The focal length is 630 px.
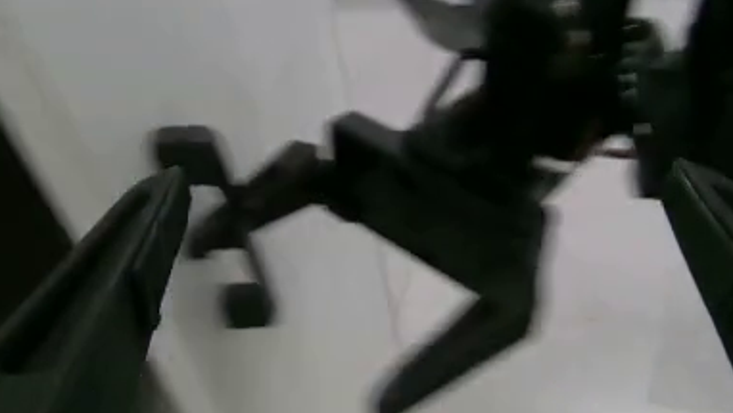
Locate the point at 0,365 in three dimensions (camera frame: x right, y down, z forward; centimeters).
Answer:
(-4.7, 2.1, 8.1)

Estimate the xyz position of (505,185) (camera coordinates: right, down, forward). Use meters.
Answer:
(0.053, -0.008, 0.242)

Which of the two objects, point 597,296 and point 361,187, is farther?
point 597,296

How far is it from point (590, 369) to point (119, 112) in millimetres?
821

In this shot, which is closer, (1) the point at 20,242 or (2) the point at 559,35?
(2) the point at 559,35

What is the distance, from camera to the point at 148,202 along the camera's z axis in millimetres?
116

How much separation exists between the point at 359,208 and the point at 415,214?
0.027 m

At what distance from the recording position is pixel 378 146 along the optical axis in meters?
0.251

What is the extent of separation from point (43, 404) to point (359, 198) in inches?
7.77

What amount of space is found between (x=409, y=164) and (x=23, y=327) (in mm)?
174

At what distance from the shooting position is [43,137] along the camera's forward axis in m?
0.182

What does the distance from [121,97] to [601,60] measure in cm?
17.8

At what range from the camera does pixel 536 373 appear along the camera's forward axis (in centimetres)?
88.4

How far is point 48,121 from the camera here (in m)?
0.179

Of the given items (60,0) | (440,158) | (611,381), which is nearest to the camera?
(60,0)

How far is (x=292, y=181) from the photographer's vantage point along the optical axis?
25.7cm

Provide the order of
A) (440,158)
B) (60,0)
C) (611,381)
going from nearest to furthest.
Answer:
(60,0) → (440,158) → (611,381)

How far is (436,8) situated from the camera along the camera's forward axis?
21.4cm

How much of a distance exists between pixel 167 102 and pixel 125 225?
13.5 centimetres

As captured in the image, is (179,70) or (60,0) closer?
(60,0)

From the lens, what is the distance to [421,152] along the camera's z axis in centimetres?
24.4

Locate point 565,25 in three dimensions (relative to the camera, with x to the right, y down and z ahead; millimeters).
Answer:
(68, -62, 215)

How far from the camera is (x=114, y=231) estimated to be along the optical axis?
0.352 ft
